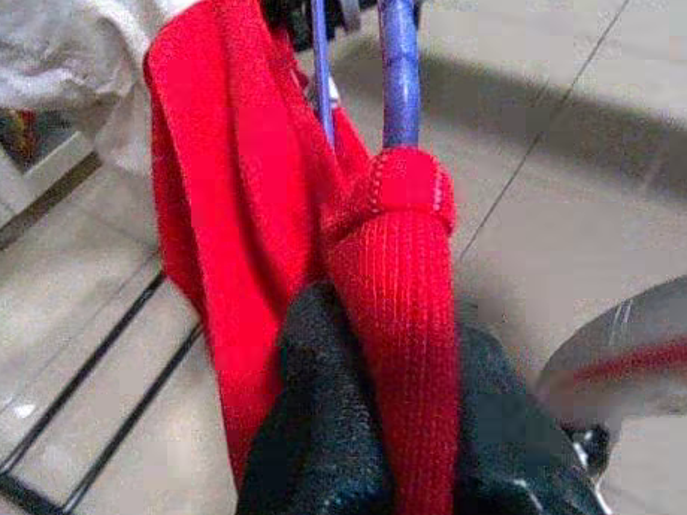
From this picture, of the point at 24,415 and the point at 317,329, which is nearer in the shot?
the point at 317,329

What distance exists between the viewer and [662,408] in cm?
46.6

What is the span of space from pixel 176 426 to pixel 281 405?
0.937m

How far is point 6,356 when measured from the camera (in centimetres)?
103.6

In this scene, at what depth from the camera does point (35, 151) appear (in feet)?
3.946

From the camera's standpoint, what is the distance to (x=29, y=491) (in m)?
0.879

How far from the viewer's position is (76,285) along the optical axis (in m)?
1.117

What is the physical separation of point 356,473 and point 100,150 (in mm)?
752

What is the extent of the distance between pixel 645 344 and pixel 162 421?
73.8 centimetres

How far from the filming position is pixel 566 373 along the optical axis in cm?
53.5

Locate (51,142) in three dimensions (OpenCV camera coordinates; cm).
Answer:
(-59.4, -23.2, 122.5)

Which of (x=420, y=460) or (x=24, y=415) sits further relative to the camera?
(x=24, y=415)

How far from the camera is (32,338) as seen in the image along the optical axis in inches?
41.58

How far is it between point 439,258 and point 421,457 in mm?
21

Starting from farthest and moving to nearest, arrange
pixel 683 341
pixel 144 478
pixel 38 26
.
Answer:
1. pixel 144 478
2. pixel 38 26
3. pixel 683 341

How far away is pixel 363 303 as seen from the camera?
0.216ft

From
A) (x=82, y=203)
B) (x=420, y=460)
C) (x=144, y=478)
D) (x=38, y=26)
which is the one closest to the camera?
(x=420, y=460)

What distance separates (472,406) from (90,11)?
0.595 metres

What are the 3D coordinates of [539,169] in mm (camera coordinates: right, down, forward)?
(394, -176, 1226)

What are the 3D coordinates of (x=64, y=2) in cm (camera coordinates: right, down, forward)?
(-24.8, -22.7, 53.9)

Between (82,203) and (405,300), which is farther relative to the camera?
(82,203)

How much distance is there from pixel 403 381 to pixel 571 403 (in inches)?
21.11

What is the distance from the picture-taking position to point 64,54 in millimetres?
575
